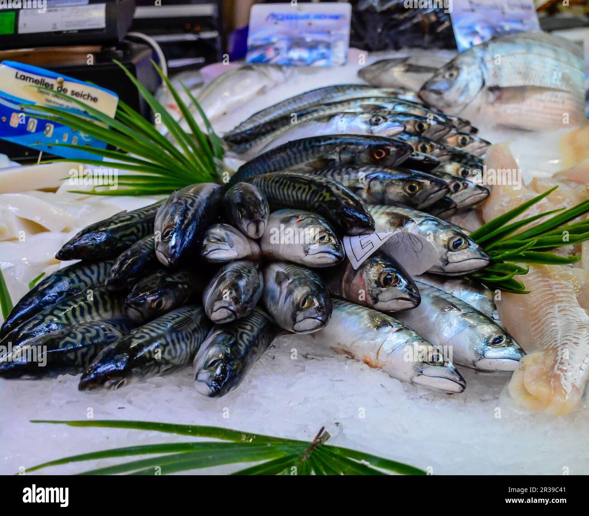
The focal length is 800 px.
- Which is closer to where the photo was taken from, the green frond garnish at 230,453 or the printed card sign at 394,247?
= green frond garnish
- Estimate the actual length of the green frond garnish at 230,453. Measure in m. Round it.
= 0.31
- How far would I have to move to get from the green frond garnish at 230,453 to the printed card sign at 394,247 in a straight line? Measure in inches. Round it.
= 10
